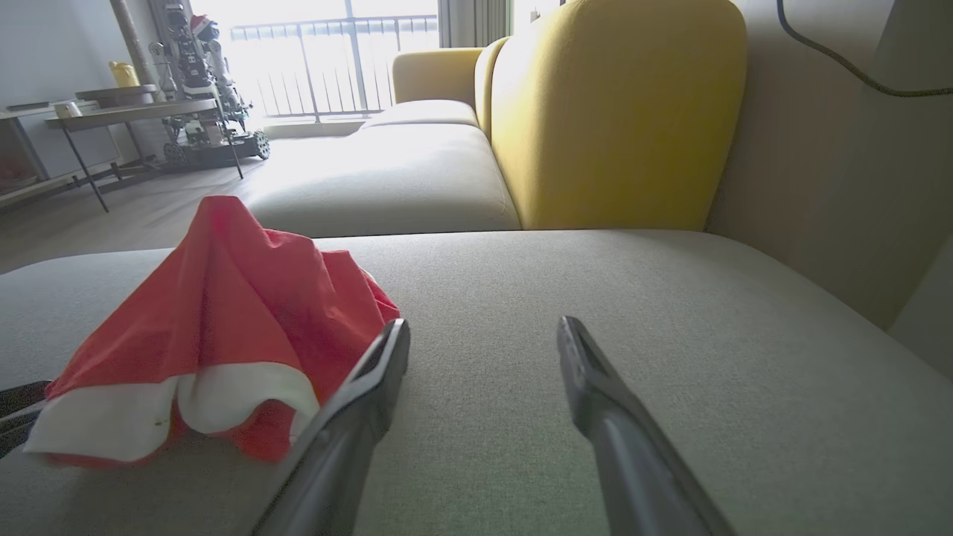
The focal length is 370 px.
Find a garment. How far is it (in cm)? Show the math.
Pixel: (217, 328)
Opposite edges: (131, 462), (312, 241)
Apparent size = √((312 - 131)² + (462 - 241)²) = 286 px
True size ≈ 14.6 cm
Depth = focal length · true size / apparent size = 370 · 14.6 / 286 = 18.9 cm
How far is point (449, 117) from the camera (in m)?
1.733
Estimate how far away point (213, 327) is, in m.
0.185
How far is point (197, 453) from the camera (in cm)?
21.5
